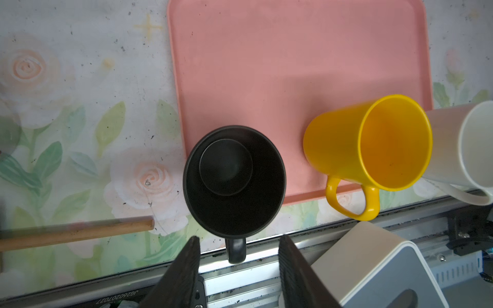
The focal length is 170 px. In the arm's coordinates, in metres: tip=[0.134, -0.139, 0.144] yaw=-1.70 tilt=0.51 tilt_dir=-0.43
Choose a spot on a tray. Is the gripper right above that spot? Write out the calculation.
Tray: pixel (293, 67)
Going straight down, the gripper lands at: (221, 193)
Error right in the picture ≈ 0.099 m
Error up in the picture ≈ 0.160 m
Picture right, in the arm's axes = (cos(yaw), sin(yaw)) = (cos(-1.70), sin(-1.70)) = (-0.129, -0.992)
Picture up, in the arm's axes = (-sin(yaw), cos(yaw)) = (0.992, -0.129)
Move = error right × picture right + error up × picture up = 0.099 × (-0.129, -0.992) + 0.160 × (0.992, -0.129) = (0.146, -0.119) m
Target = tip + move = (0.134, -0.139) + (0.146, -0.119) = (0.280, -0.258) m
Distance to move = √(0.146² + (-0.119)²) = 0.188 m
Lined up (within 0.02 m)? 0.188 ≥ 0.02, so no
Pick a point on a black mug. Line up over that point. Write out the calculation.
Black mug: pixel (234, 181)
Going straight down, the gripper lands at: (221, 193)
Error right in the picture ≈ 0.015 m
Error up in the picture ≈ 0.014 m
Picture right, in the arm's axes = (cos(yaw), sin(yaw)) = (cos(-1.70), sin(-1.70)) = (-0.129, -0.992)
Picture up, in the arm's axes = (-sin(yaw), cos(yaw)) = (0.992, -0.129)
Move = error right × picture right + error up × picture up = 0.015 × (-0.129, -0.992) + 0.014 × (0.992, -0.129) = (0.012, -0.017) m
Target = tip + move = (0.134, -0.139) + (0.012, -0.017) = (0.146, -0.156) m
Distance to move = √(0.012² + (-0.017)²) = 0.021 m
Lined up before moving (within 0.02 m)? 0.021 ≥ 0.02, so no
